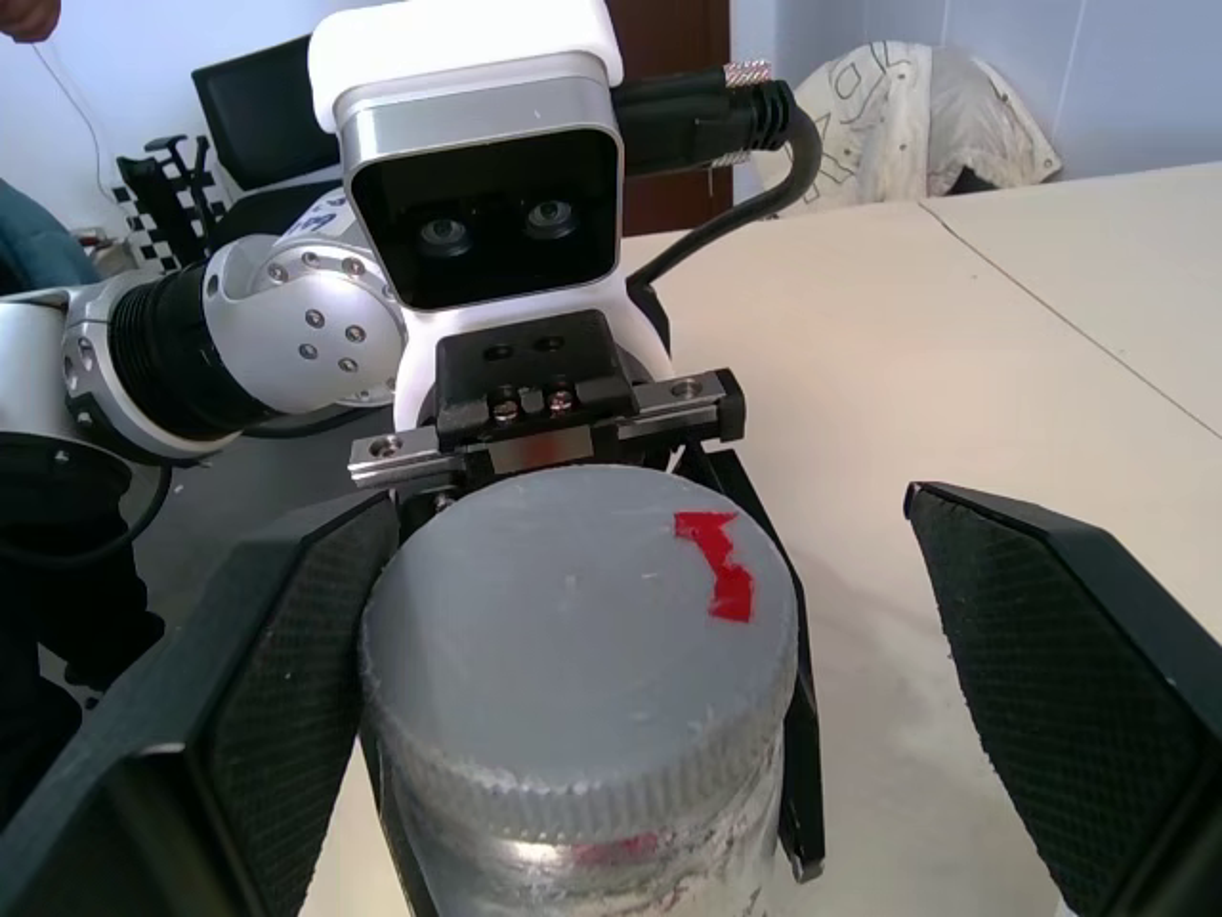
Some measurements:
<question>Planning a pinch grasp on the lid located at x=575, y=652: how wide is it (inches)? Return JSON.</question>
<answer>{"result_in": 1.7}</answer>
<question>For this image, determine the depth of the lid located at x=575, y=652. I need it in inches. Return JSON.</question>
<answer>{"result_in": 3.0}</answer>
